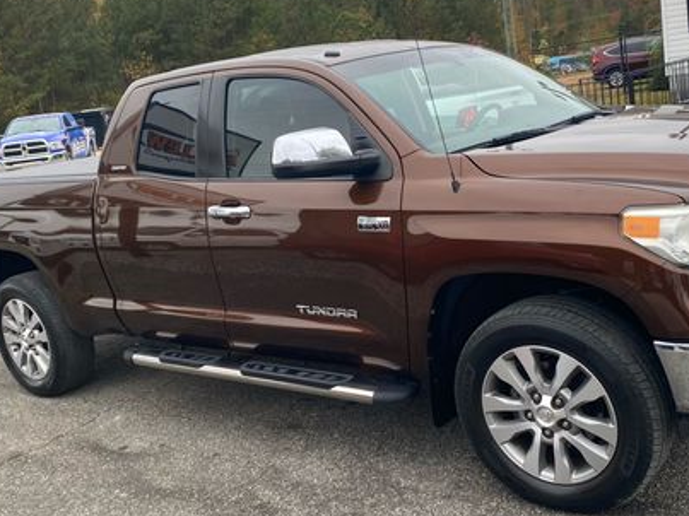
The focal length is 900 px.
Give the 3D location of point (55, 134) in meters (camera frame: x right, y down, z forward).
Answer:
(-7.45, -3.21, 23.65)

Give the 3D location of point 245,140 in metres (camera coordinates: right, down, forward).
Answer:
(-0.47, -0.56, 4.34)

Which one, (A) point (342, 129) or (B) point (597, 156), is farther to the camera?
(A) point (342, 129)

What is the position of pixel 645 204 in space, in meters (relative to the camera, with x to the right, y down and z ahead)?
(1.04, -0.19, 3.07)

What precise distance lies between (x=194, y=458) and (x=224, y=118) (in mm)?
1676

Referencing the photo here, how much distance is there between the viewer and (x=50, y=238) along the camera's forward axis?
5200 millimetres

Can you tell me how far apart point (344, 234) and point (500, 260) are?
2.42 feet

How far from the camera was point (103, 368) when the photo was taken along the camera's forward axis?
6142 millimetres

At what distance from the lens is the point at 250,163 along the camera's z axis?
4.28 meters

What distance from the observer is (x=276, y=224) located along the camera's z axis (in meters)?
4.06

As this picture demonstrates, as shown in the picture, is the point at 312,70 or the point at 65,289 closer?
the point at 312,70

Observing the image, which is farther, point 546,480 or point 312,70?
point 312,70

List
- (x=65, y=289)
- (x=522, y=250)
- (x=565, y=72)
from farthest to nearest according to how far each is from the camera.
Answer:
1. (x=565, y=72)
2. (x=65, y=289)
3. (x=522, y=250)

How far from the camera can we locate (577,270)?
3.22 m

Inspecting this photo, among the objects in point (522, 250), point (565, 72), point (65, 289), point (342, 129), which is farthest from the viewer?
point (565, 72)

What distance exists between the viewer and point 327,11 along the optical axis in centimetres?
3999

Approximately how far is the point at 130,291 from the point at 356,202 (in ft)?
5.47

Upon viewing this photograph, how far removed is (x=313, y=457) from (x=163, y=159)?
5.54 feet

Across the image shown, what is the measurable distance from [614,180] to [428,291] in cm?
87

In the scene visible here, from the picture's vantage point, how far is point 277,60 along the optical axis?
4.32m

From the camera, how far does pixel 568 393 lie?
11.0 ft

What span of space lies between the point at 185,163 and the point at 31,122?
862 inches

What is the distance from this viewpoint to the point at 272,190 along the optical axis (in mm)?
4110
